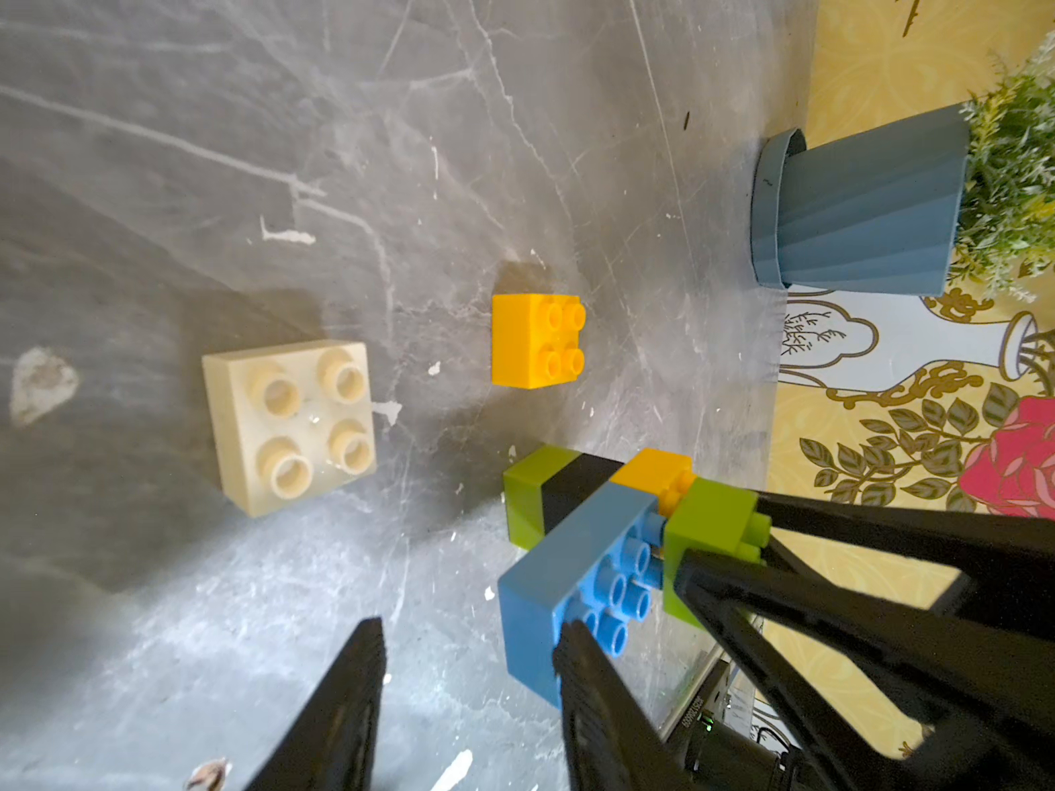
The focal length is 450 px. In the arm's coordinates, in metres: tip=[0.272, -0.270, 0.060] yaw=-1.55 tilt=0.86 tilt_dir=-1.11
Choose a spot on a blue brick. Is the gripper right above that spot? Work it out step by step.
Blue brick: pixel (589, 575)
Going straight down, the gripper lands at: (333, 560)
Error right in the picture ≈ 0.044 m
Error up in the picture ≈ 0.000 m
Picture right, in the arm's axes = (cos(yaw), sin(yaw)) = (cos(-1.55), sin(-1.55)) = (0.021, -1.000)
Picture up, in the arm's axes = (-sin(yaw), cos(yaw)) = (1.000, 0.021)
Move = error right × picture right + error up × picture up = 0.044 × (0.021, -1.000) + 0.000 × (1.000, 0.021) = (0.001, -0.044) m
New position = tip + move = (0.272, -0.270) + (0.001, -0.044) = (0.273, -0.314) m
Length of the move = √(0.001² + (-0.044)²) = 0.044 m
Lined up (within 0.02 m)? 0.044 ≥ 0.02, so no
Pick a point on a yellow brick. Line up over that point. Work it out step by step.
Yellow brick: pixel (539, 359)
Going straight down, the gripper lands at: (333, 560)
Error right in the picture ≈ 0.070 m
Error up in the picture ≈ 0.053 m
Picture right, in the arm's axes = (cos(yaw), sin(yaw)) = (cos(-1.55), sin(-1.55)) = (0.021, -1.000)
Picture up, in the arm's axes = (-sin(yaw), cos(yaw)) = (1.000, 0.021)
Move = error right × picture right + error up × picture up = 0.070 × (0.021, -1.000) + 0.053 × (1.000, 0.021) = (0.054, -0.069) m
New position = tip + move = (0.272, -0.270) + (0.054, -0.069) = (0.326, -0.339) m
Length of the move = √(0.054² + (-0.069)²) = 0.088 m
Lined up to begin with (within 0.02 m)? 0.088 ≥ 0.02, so no
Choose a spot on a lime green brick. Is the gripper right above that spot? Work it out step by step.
Lime green brick: pixel (544, 462)
Going straight down, the gripper lands at: (333, 560)
Error right in the picture ≈ 0.090 m
Error up in the picture ≈ 0.011 m
Picture right, in the arm's axes = (cos(yaw), sin(yaw)) = (cos(-1.55), sin(-1.55)) = (0.021, -1.000)
Picture up, in the arm's axes = (-sin(yaw), cos(yaw)) = (1.000, 0.021)
Move = error right × picture right + error up × picture up = 0.090 × (0.021, -1.000) + 0.011 × (1.000, 0.021) = (0.013, -0.090) m
New position = tip + move = (0.272, -0.270) + (0.013, -0.090) = (0.285, -0.360) m
Length of the move = √(0.013² + (-0.090)²) = 0.091 m
Lined up (within 0.02 m)? 0.091 ≥ 0.02, so no
